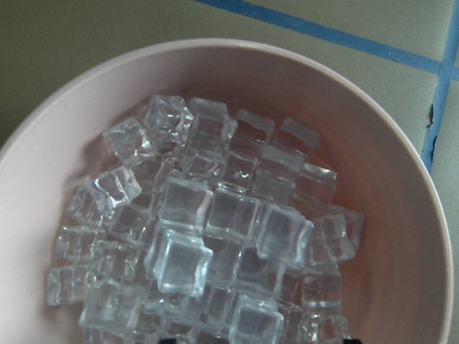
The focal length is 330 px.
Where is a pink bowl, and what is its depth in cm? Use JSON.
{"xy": [397, 281], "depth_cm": 16.9}
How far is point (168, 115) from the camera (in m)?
0.17
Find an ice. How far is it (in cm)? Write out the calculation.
Pixel: (183, 257)
Edge pixels: (175, 292), (189, 236)
Size in the image = √((189 - 175)² + (292 - 236)²) = 58 px
Real size ≈ 2.7 cm
Depth = focal length × real size / size in the image = 330 × 2.7 / 58 = 15.4 cm
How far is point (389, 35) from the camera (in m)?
0.24
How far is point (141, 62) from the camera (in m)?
0.14
